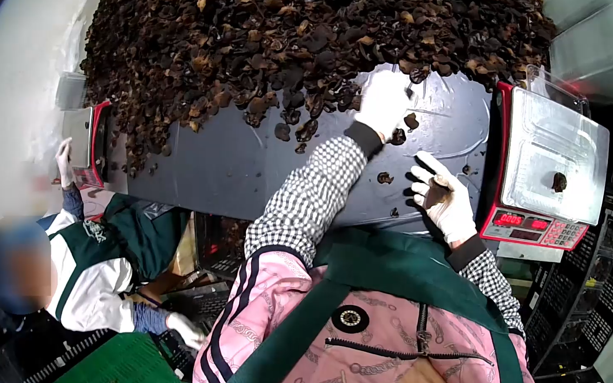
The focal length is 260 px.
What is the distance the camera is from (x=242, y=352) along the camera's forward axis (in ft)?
0.551

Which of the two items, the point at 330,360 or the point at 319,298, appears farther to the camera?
the point at 319,298

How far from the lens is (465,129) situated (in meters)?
0.441

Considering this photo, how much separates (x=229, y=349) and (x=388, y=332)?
0.135 m

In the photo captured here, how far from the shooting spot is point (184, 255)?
3.197 ft

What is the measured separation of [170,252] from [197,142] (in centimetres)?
48.8

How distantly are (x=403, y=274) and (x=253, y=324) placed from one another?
163 millimetres

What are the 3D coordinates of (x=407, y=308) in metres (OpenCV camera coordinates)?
(0.096, 0.113, 0.215)

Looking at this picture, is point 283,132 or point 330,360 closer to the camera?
point 330,360

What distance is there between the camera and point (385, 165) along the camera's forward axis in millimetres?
504

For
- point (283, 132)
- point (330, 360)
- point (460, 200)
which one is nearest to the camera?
point (330, 360)

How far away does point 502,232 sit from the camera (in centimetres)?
40.0

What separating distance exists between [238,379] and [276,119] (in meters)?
0.499

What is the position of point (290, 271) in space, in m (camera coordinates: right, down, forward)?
(-0.020, 0.093, 0.290)

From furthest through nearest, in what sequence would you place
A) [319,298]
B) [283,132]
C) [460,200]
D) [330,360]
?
[283,132], [460,200], [319,298], [330,360]

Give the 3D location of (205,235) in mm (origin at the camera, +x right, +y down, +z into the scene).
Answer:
(-425, 174, 1000)

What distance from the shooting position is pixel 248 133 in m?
0.572

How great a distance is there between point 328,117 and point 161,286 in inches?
49.37

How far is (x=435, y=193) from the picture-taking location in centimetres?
42.0

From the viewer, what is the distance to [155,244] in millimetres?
794

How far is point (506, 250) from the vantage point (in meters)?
0.439

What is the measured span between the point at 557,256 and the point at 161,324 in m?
1.168
